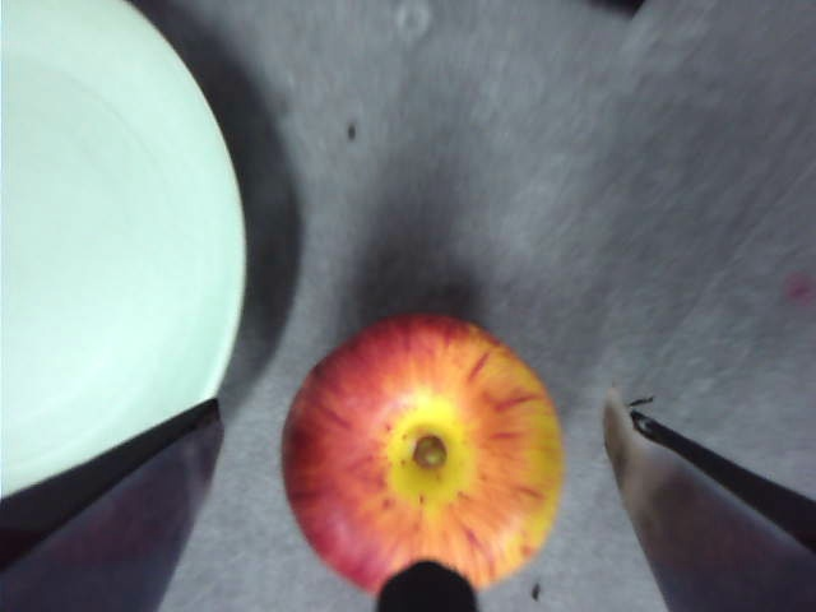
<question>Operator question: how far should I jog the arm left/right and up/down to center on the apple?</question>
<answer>Lining the jaws up with the apple requires a translation of 1 mm right and 6 mm down.</answer>
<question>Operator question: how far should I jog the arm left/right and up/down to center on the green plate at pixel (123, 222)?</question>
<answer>Lining the jaws up with the green plate requires a translation of 98 mm left and 28 mm up.</answer>
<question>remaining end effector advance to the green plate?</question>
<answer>The approach depth from the fingertips to the green plate is about 74 mm.</answer>
